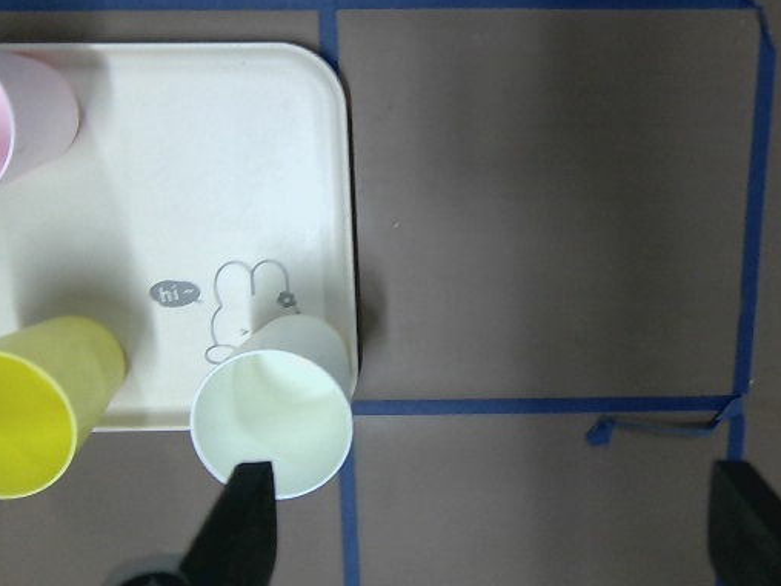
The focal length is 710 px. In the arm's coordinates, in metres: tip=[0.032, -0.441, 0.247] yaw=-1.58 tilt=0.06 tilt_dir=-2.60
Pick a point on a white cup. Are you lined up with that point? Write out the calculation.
White cup: pixel (274, 402)
Going straight down, the gripper lands at: (455, 250)
Offset right in the picture ≈ -0.108 m
Offset up in the picture ≈ -0.088 m
Picture right, in the arm's axes = (cos(yaw), sin(yaw)) = (cos(-1.58), sin(-1.58)) = (-0.009, -1.000)
Picture up, in the arm's axes = (-sin(yaw), cos(yaw)) = (1.000, -0.009)
Move = offset right × picture right + offset up × picture up = -0.108 × (-0.009, -1.000) + (-0.088) × (1.000, -0.009) = (-0.087, 0.109) m
Target = tip + move = (0.032, -0.441) + (-0.087, 0.109) = (-0.055, -0.332) m
Distance to move = √((-0.087)² + 0.109²) = 0.139 m
Lined up (within 0.02 m)? 0.139 ≥ 0.02, so no
